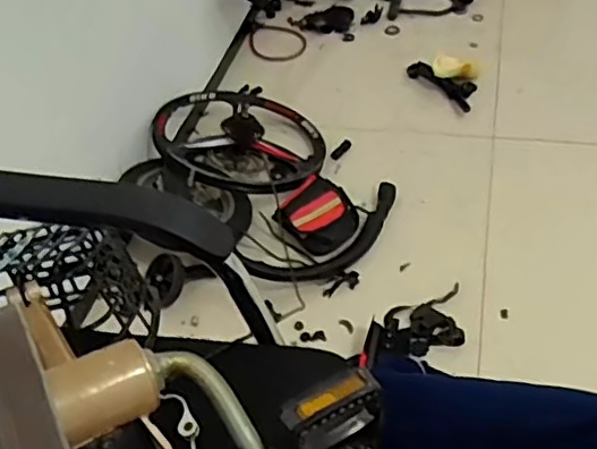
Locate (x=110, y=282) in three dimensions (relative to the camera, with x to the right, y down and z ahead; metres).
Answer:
(-0.202, 0.063, 0.705)

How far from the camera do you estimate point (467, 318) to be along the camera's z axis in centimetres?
122.3

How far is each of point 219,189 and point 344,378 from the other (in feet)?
3.412

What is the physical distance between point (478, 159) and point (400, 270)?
1.569 feet

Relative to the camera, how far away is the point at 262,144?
1.537 meters

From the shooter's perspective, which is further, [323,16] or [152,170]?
[323,16]

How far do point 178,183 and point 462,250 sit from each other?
630mm

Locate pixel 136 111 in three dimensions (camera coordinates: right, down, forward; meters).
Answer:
(-0.524, -0.367, 2.117)

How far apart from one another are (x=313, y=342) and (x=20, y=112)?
4.268 ft

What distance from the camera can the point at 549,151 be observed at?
1578mm

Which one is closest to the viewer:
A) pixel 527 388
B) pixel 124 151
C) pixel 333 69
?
pixel 527 388

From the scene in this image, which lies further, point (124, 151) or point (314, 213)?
point (124, 151)

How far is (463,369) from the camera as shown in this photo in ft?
3.915

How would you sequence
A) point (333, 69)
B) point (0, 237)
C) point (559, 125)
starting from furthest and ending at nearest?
point (333, 69) → point (559, 125) → point (0, 237)

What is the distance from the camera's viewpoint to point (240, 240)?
1.421 meters

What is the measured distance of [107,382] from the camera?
15.35 inches

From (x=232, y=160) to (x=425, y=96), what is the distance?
1.785 feet

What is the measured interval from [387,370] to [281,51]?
1499mm

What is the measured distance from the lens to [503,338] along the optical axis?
1194mm

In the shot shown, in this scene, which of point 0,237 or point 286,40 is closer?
point 0,237

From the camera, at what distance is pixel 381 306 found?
1285mm

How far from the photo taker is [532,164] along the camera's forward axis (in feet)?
5.358

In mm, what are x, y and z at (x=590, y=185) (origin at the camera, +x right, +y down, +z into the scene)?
(765, -102, 1673)
